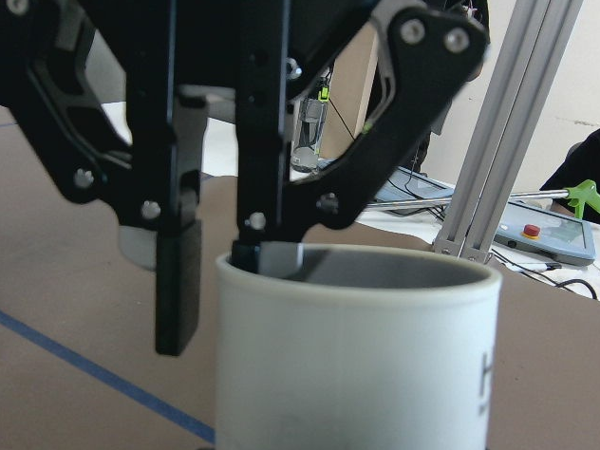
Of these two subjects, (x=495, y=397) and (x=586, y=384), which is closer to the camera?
(x=495, y=397)

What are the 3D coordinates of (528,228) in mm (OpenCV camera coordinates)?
(459, 7, 881)

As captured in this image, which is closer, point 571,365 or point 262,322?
point 262,322

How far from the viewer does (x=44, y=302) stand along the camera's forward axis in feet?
1.25

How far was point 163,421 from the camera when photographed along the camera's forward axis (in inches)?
11.52

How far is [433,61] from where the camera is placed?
10.3 cm

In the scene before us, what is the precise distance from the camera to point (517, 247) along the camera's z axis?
0.89 metres

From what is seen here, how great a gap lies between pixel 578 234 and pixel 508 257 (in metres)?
0.22

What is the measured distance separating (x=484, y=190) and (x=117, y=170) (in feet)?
1.58

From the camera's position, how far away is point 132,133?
11.3 centimetres

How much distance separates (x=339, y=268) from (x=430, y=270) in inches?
1.26

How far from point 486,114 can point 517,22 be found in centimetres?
9.6

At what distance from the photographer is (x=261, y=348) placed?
105 mm

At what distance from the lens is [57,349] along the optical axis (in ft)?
1.10

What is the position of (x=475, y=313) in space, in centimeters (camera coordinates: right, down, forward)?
(4.2, 2.1, 10.5)

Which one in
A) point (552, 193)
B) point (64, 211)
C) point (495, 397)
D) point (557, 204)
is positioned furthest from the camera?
point (557, 204)

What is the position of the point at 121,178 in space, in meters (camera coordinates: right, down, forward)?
(-0.048, -0.012, 0.118)

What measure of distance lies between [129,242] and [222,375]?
0.04 m

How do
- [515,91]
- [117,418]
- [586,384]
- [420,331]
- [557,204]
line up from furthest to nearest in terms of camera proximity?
[557,204], [515,91], [586,384], [117,418], [420,331]

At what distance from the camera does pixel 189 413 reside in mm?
302

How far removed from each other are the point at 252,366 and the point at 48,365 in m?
0.28

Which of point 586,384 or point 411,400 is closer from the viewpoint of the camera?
point 411,400

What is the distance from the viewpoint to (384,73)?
0.362 feet
